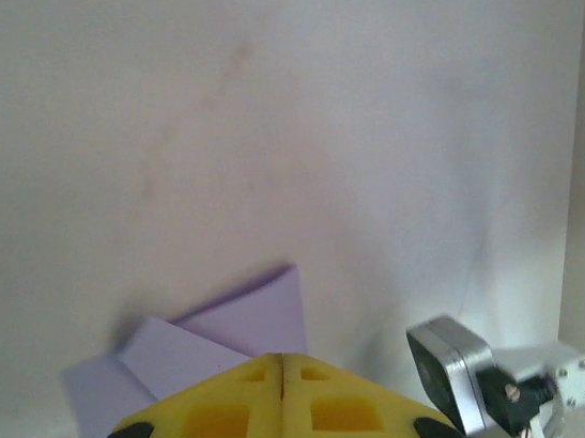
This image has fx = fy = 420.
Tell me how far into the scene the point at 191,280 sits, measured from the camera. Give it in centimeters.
About 15.0 cm

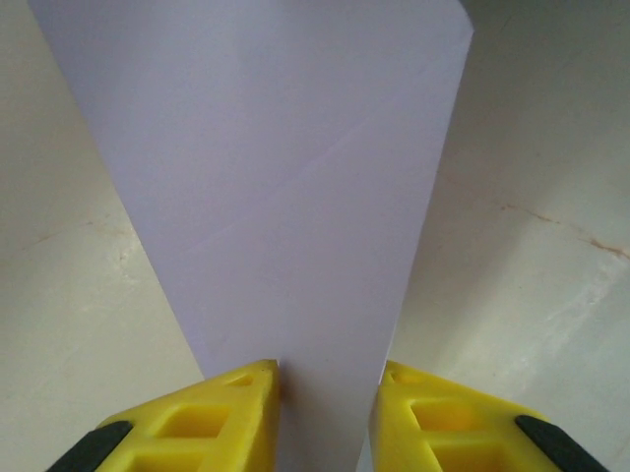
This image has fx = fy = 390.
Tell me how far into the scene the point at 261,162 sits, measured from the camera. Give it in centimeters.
About 11.2 cm

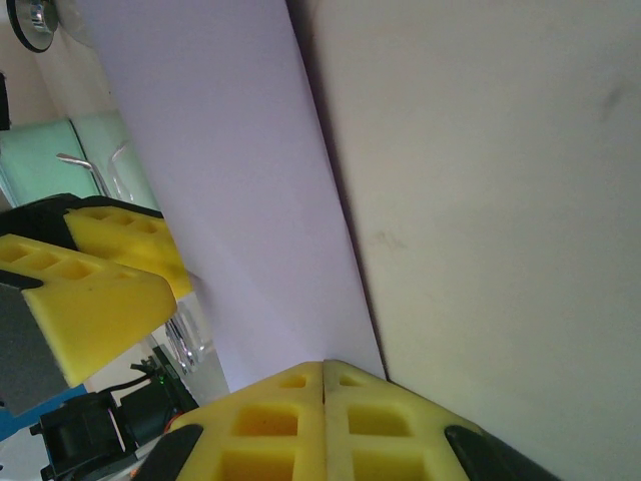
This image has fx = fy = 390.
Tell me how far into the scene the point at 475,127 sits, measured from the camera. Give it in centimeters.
About 4.4 cm

